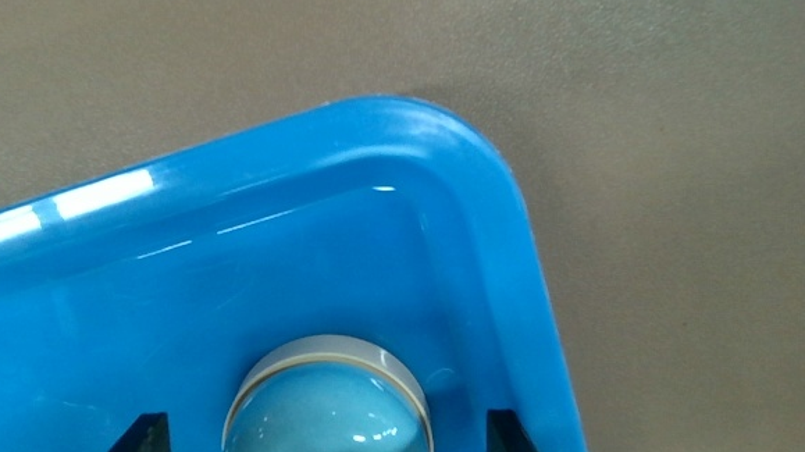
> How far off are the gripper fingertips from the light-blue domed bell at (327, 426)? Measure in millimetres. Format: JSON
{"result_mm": 27}
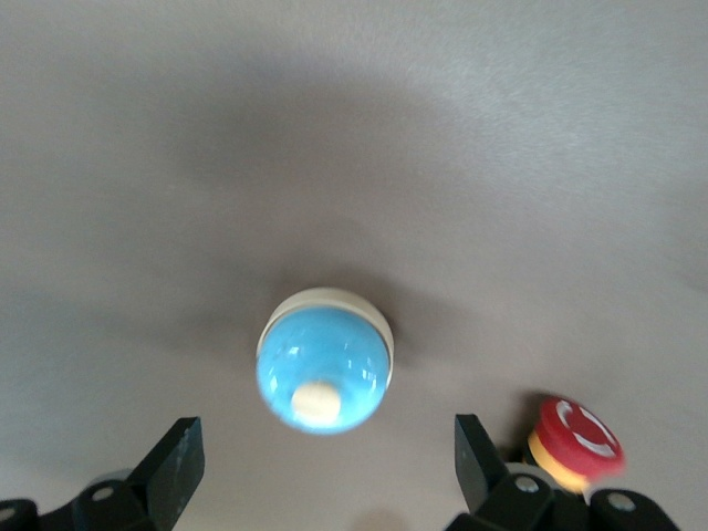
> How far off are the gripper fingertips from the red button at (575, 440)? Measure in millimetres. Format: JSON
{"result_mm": 108}
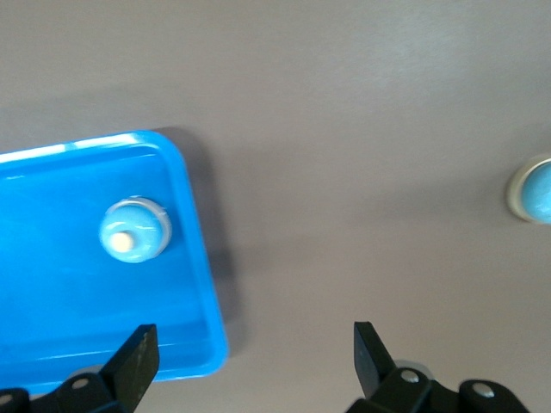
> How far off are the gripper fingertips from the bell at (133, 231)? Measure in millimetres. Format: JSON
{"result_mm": 191}
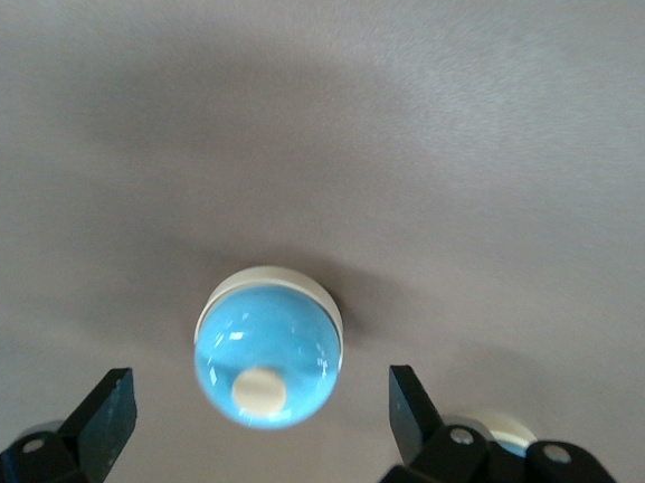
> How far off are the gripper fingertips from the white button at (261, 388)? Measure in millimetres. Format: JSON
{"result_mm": 14}
